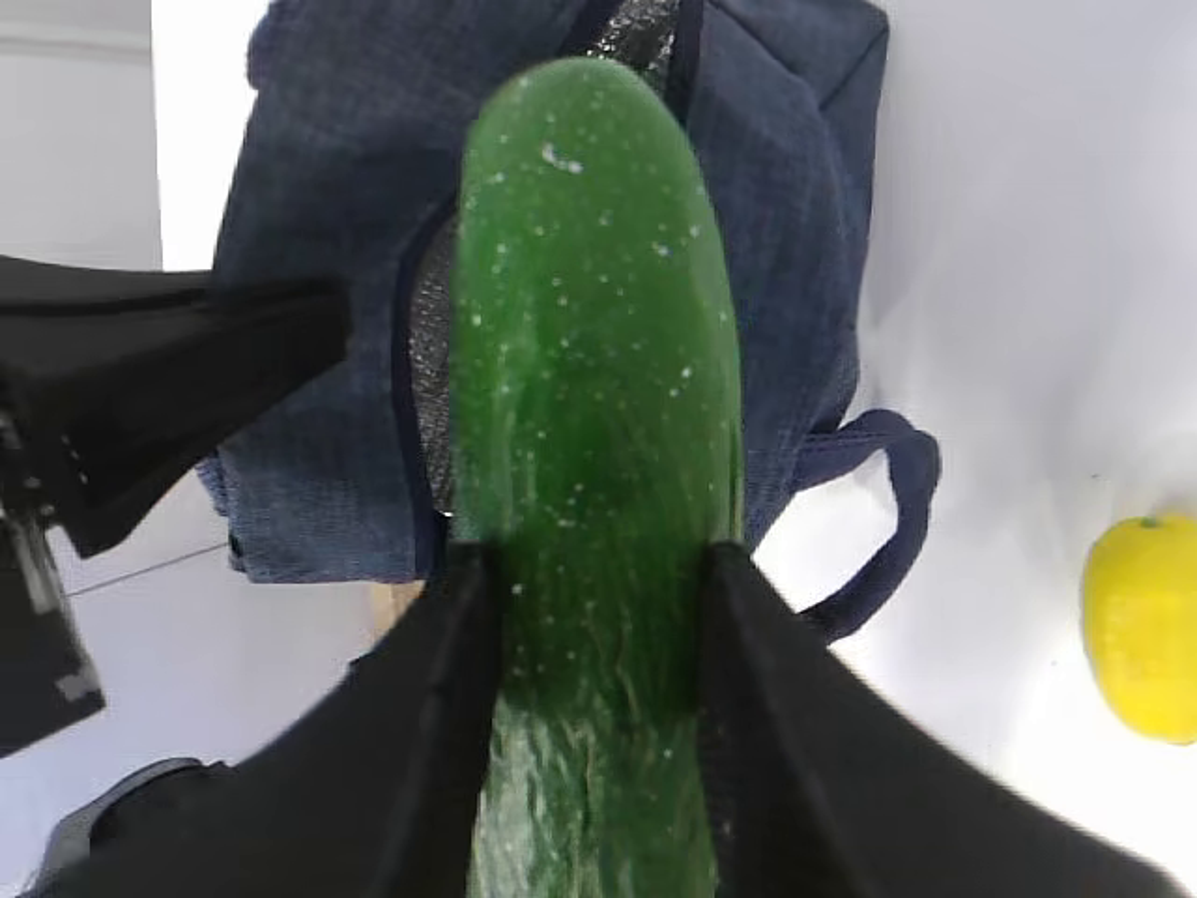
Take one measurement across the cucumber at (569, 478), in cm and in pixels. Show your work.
Physical size: about 3.7 cm
Edge pixels: (453, 482), (741, 474)
Size in pixels = sqrt((741 - 453)^2 + (482 - 474)^2) = 288 px
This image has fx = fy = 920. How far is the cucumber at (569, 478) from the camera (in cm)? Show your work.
Distance from the camera = focal length * physical size / size in pixels = 920 * 3.7 / 288 = 11.8 cm
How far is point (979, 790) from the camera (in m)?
0.068
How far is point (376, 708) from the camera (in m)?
0.080
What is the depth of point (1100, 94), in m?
0.273
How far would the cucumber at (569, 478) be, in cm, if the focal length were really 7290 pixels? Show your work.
Distance from the camera = focal length * physical size / size in pixels = 7290 * 3.7 / 288 = 93.7 cm
